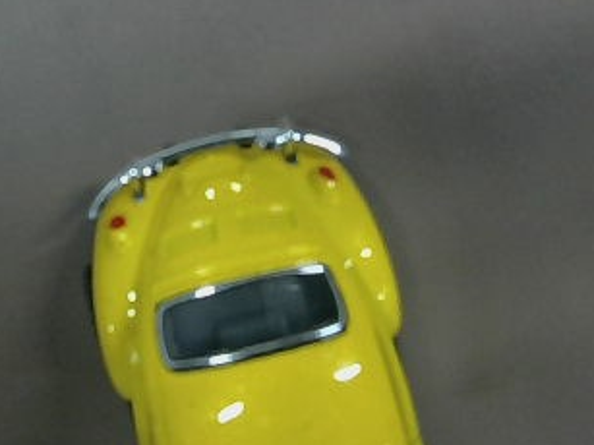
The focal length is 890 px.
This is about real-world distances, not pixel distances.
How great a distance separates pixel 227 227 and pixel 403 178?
3.9 centimetres

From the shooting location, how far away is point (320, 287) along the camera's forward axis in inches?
5.10

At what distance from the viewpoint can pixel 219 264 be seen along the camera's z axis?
0.128 m

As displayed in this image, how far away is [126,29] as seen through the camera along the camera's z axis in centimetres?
14.5

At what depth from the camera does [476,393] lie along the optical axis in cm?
16.6

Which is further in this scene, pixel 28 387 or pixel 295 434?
pixel 28 387

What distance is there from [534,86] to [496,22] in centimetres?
1.3

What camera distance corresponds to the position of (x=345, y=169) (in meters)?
0.154

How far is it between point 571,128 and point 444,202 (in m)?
0.025

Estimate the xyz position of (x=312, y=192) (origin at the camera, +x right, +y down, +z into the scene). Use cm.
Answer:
(0.2, -0.4, 13.5)

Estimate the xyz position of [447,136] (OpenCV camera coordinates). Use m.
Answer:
(0.025, -0.015, 0.156)

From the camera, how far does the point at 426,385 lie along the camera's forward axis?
16.5 cm

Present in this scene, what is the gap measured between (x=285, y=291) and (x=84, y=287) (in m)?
0.043

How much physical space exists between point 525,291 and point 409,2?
54 mm

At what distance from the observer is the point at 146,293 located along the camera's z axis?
0.421ft

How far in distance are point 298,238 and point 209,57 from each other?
0.038 meters

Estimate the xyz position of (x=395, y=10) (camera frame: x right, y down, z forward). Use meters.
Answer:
(0.016, -0.035, 0.150)

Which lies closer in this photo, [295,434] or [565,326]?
[295,434]

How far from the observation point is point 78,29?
144 mm

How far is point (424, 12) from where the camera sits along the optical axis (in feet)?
0.495

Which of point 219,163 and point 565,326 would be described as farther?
point 565,326
